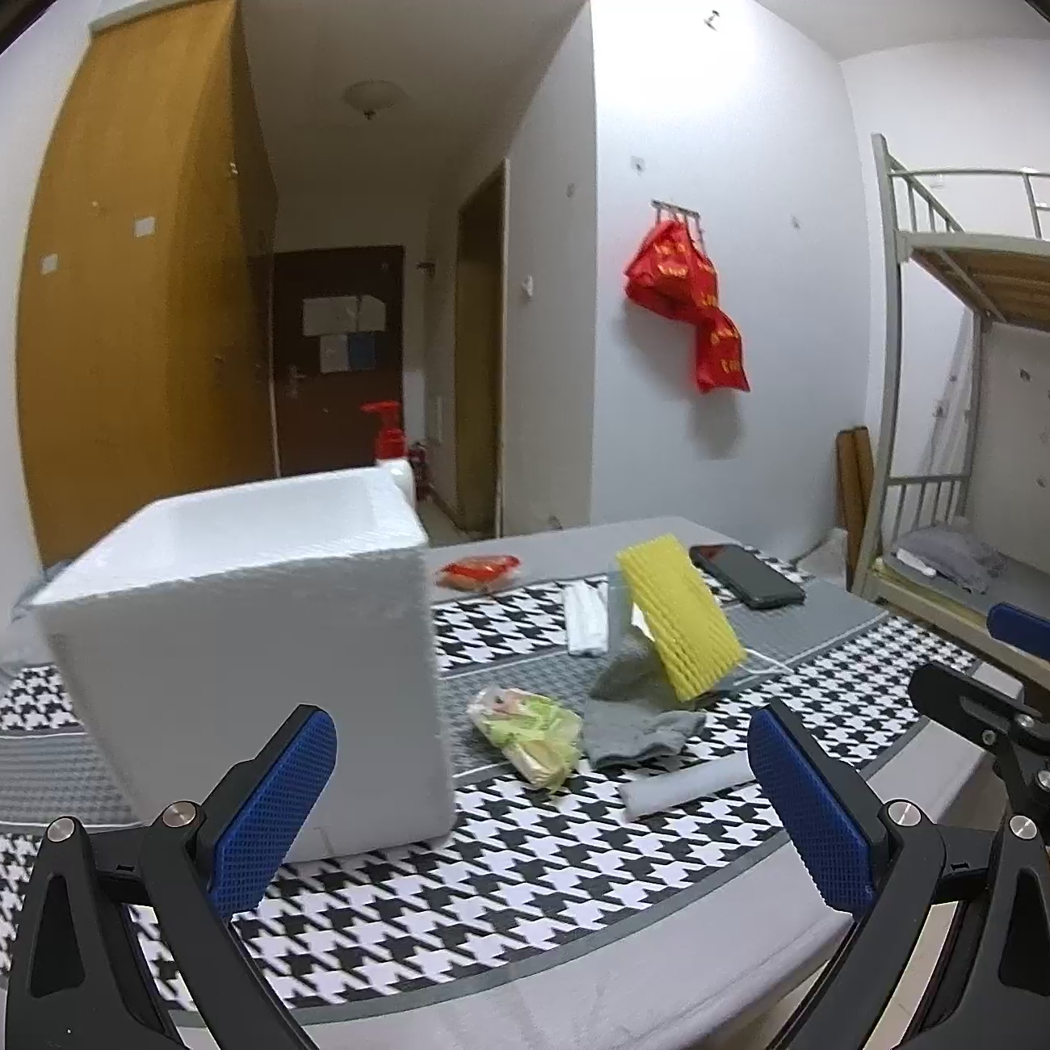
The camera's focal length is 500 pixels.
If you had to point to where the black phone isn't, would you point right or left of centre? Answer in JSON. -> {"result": "left"}
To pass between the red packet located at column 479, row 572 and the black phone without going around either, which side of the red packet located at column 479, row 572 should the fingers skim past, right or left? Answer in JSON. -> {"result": "right"}
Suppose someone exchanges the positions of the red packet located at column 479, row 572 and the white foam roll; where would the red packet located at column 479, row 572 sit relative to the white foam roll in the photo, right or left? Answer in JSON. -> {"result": "right"}
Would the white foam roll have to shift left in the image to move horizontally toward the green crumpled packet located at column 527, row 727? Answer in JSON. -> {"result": "yes"}
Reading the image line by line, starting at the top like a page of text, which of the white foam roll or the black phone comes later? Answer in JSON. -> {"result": "the white foam roll"}
